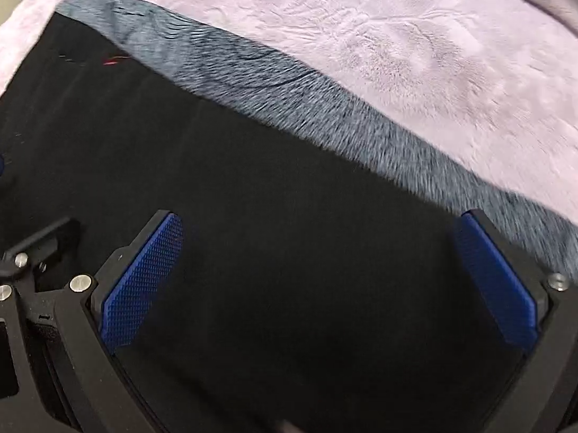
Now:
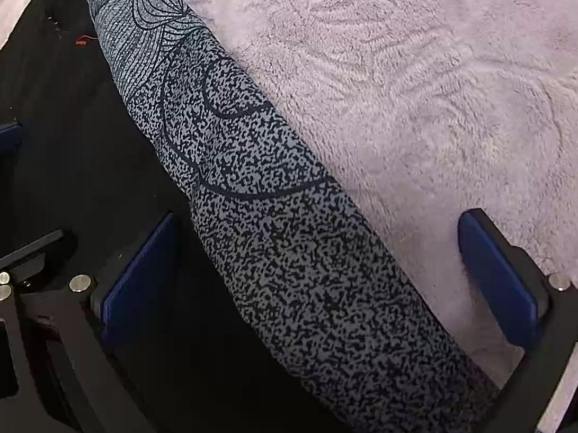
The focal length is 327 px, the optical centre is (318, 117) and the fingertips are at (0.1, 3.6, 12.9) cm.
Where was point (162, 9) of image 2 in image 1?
[182, 25]
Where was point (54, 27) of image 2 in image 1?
[68, 63]
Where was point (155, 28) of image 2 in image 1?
[181, 35]
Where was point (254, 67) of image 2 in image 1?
[261, 39]
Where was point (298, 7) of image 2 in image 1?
[275, 11]
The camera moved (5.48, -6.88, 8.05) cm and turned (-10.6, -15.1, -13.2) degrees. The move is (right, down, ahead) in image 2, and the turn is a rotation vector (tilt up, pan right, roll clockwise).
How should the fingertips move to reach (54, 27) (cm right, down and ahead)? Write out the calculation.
In image 1: (68, 63)
Lens distortion: too large to triangulate
Depth ≈ 14.6 cm
Right of the camera ≈ -16.2 cm
Down from the camera ≈ -5.5 cm
Offset = (right, down, depth) − fingertips = (-16.2, -5.5, 14.6) − (0.1, 3.6, 12.9) = (-16.3, -9.1, 1.7) cm
If I closed now, would that point be between the fingertips? no
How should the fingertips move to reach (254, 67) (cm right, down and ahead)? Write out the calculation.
In image 1: (261, 39)
Lens distortion: small
With the camera's turn undone = (261, 39) rotated by (10.6, 15.1, 13.2) degrees = (374, -30)
Disparity in x = 374 − 254 = 120 px
Pixels from centre = 374 − 318 = 56 px
Depth = (focal length × move right − pixels from centre × move ahead) / disparity = (327 × 5.48 − 56 × 8.05) / 120 = (1791.96 − 450.8) / 120 = 1341.16 / 120 = 11.2 cm
Right of the camera = (x − centre x) × depth / focal length = (254 − 318) × 11.2 / 327 = -2.2 cm
Down from the camera = (y − centre y) × depth / focal length = (67 − 117) × 11.2 / 327 = -1.7 cm
Offset = (right, down, depth) − fingertips = (-2.2, -1.7, 11.2) − (0.1, 3.6, 12.9) = (-2.3, -5.3, -1.7) cm
If I closed now, would that point be between the fingertips? no
